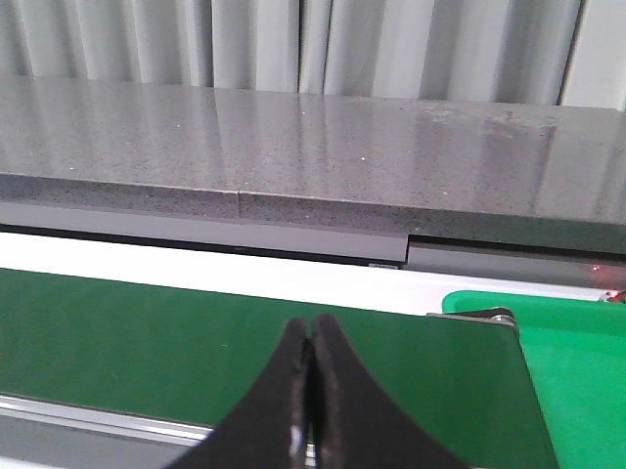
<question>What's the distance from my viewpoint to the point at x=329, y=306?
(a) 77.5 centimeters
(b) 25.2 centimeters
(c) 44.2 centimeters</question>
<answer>c</answer>
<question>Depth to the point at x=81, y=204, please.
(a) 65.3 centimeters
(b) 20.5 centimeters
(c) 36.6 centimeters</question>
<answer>a</answer>
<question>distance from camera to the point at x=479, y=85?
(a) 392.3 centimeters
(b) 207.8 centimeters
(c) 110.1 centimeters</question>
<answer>c</answer>
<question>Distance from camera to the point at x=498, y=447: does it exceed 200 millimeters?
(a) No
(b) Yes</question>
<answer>b</answer>
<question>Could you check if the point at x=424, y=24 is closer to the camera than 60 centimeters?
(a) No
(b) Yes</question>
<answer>a</answer>
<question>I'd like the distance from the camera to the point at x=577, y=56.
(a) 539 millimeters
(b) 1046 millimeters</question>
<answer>b</answer>
